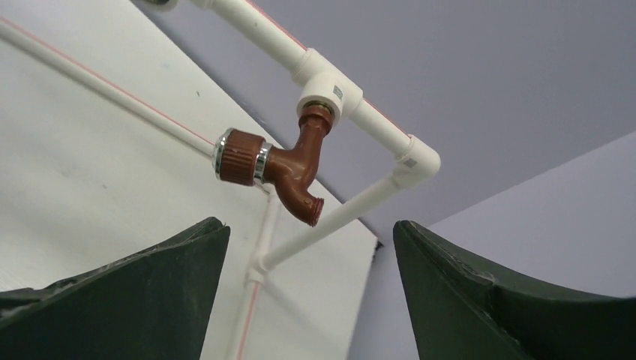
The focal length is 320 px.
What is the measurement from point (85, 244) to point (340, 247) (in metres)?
0.49

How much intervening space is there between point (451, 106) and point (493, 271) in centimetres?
60.0

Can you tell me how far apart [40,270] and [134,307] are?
444 millimetres

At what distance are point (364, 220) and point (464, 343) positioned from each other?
794 mm

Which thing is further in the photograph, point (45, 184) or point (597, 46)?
point (597, 46)

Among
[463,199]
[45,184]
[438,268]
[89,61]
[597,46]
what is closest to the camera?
[438,268]

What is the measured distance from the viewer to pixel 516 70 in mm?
540

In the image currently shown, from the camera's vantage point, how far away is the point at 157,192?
53.4 centimetres

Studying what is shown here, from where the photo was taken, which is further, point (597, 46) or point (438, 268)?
point (597, 46)

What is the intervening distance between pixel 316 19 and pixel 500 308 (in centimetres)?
64.3

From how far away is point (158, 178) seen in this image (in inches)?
21.59

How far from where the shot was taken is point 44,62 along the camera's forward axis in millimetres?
516

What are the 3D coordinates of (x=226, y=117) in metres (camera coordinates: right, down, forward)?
(-0.200, -0.136, 0.720)

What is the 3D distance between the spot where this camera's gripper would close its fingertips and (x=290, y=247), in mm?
349

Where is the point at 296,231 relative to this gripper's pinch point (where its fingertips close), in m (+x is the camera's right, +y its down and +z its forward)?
(-0.038, 0.094, 0.540)

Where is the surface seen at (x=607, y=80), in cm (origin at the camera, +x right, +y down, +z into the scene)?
(45.7, -15.3, 50.1)

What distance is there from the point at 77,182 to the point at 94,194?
27 millimetres

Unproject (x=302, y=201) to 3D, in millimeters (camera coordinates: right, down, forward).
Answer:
(-8, 15, 209)

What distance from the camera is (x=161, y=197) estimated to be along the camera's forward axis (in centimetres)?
53.6

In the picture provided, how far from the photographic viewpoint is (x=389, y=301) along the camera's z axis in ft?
2.27

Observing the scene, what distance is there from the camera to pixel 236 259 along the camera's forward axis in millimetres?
568

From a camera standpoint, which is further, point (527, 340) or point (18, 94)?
point (18, 94)

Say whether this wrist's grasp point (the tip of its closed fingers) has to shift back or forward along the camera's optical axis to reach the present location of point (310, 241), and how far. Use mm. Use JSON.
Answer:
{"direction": "forward", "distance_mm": 310}

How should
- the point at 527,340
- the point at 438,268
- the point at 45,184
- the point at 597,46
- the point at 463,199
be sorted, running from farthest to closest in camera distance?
the point at 463,199 > the point at 597,46 > the point at 45,184 > the point at 438,268 > the point at 527,340

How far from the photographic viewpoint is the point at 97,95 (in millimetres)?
548

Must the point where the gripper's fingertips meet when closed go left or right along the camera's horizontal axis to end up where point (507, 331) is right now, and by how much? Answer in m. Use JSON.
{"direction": "right", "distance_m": 0.039}

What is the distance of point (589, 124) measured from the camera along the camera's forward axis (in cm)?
54.5
